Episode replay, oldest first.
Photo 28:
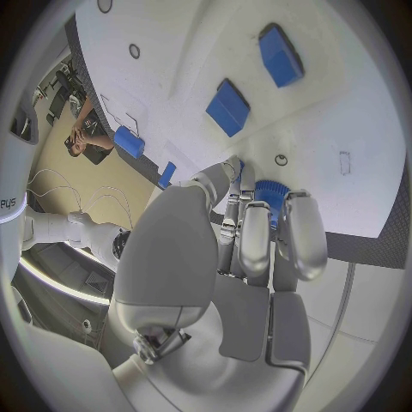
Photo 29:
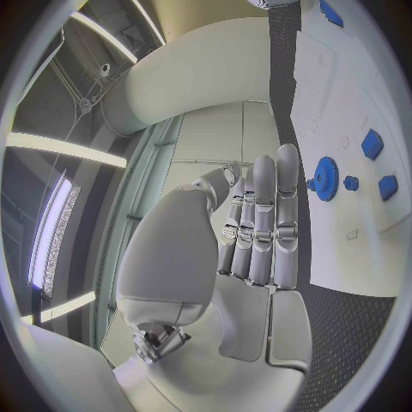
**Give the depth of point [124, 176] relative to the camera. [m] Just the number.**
1.527

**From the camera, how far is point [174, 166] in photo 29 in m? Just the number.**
1.434

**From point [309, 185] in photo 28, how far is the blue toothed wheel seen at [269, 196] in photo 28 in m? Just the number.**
0.044

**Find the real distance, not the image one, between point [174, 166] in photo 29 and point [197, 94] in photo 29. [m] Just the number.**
0.751

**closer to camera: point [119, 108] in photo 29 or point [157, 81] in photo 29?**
point [157, 81] in photo 29

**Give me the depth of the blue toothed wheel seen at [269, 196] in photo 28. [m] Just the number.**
0.119

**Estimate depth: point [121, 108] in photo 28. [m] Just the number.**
0.107

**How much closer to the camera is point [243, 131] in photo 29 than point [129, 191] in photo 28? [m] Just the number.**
0.291

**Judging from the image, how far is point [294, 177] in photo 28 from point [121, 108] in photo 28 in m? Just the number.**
0.213

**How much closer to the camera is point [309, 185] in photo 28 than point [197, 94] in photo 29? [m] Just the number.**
0.877

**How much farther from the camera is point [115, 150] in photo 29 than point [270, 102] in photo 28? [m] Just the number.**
1.451

